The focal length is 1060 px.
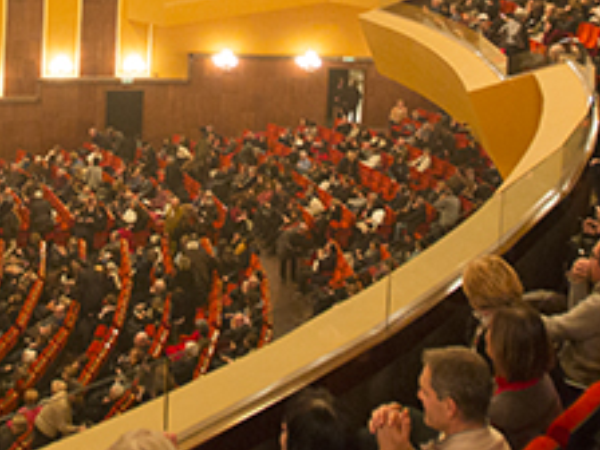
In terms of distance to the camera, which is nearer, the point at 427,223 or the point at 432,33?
the point at 427,223

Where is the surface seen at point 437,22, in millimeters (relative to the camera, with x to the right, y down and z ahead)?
(1509, -2219, 11411)

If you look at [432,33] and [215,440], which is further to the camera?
[432,33]

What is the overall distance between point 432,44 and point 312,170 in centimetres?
236

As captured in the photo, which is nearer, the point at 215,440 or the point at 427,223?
the point at 215,440

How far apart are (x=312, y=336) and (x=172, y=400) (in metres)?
0.64

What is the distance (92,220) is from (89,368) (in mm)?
4402

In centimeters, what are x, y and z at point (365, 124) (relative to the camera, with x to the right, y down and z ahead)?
(114, -177, 1834)

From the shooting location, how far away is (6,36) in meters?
16.7

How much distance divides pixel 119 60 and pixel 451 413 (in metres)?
15.8

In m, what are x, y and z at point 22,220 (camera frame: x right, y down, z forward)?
(-3.21, -0.06, 12.23)

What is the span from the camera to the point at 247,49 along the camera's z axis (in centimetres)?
1748

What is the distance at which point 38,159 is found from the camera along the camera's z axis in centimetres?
1609

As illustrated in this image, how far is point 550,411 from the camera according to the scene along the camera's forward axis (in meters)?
2.76

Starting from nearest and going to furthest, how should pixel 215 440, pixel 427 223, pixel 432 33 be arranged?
1. pixel 215 440
2. pixel 427 223
3. pixel 432 33

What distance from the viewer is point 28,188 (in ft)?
44.6

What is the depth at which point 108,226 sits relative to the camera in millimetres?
11652

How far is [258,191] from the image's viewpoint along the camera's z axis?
12.3 m

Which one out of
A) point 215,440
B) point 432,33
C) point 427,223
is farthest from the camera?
point 432,33

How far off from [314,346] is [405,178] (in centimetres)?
853

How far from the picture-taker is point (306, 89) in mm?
18060

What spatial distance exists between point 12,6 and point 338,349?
1513 centimetres

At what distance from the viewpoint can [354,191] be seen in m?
11.4
